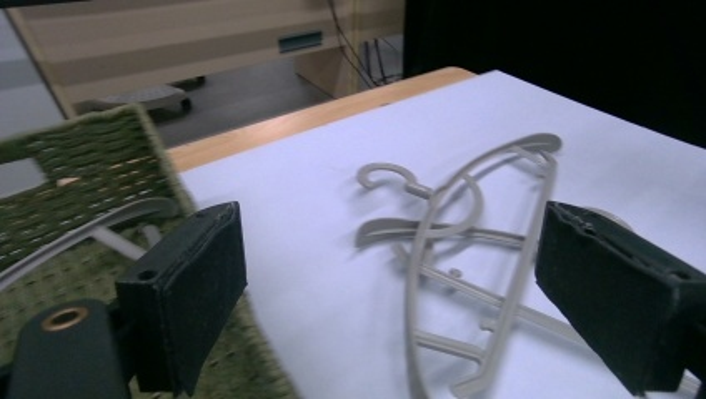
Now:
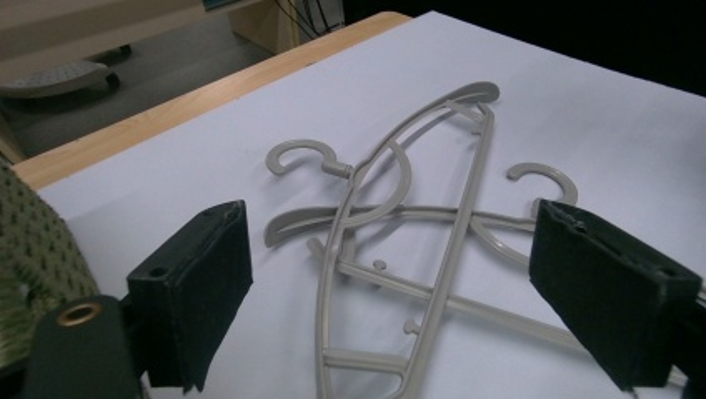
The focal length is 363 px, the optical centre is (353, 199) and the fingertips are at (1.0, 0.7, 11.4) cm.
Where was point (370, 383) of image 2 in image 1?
[448, 368]
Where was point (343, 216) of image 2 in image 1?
[426, 228]
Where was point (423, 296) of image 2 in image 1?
[496, 303]
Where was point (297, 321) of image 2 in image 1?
[381, 310]
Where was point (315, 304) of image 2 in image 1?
[403, 295]
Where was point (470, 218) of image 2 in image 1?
[536, 245]
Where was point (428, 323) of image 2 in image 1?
[502, 323]
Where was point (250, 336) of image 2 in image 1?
[341, 319]
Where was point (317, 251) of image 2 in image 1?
[401, 255]
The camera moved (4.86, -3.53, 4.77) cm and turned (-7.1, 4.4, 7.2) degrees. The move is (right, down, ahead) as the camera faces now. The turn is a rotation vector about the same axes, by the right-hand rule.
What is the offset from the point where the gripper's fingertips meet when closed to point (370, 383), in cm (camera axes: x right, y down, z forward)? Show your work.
In image 1: (448, 368)
Lens distortion: small
With the camera's turn undone = (448, 368) rotated by (7.1, -4.4, -7.2) degrees = (432, 303)
Disparity in y = 303 − 383 = -80 px
Pixels from centre = 303 − 199 = 104 px
Depth = (focal length × move down − pixels from centre × move ahead) ÷ disparity = (363 × (-3.53) − 104 × 4.77) ÷ (-80) = (-1281.39 − 496.08) ÷ (-80) = -1777.47 ÷ (-80) = 22.2 cm
Right of the camera ≈ 1.0 cm
Down from the camera ≈ 11.4 cm
Offset = (right, down, depth) − fingertips = (1.0, 11.4, 22.2) − (1.0, 0.7, 11.4) = (0.0, 10.7, 10.8) cm
Would the fingertips close on that exact spot? no
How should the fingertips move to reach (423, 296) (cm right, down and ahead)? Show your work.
In image 1: (496, 303)
Lens distortion: small
With the camera's turn undone = (496, 303) rotated by (7.1, -4.4, -7.2) degrees = (470, 238)
Disparity in y = 238 − 296 = -58 px
Pixels from centre = 238 − 199 = 39 px
Depth = (focal length × move down − pixels from centre × move ahead) ÷ disparity = (363 × (-3.53) − 39 × 4.77) ÷ (-58) = (-1281.39 − 186.03) ÷ (-58) = -1467.42 ÷ (-58) = 25.3 cm
Right of the camera = (x − centre x) × depth ÷ focal length = (423 − 353) × 25.3 ÷ 363 = 4.9 cm
Down from the camera = (y − centre y) × depth ÷ focal length = (296 − 199) × 25.3 ÷ 363 = 6.8 cm
Offset = (right, down, depth) − fingertips = (4.9, 6.8, 25.3) − (1.0, 0.7, 11.4) = (3.9, 6.1, 13.9) cm
Would the fingertips close on that exact spot? no
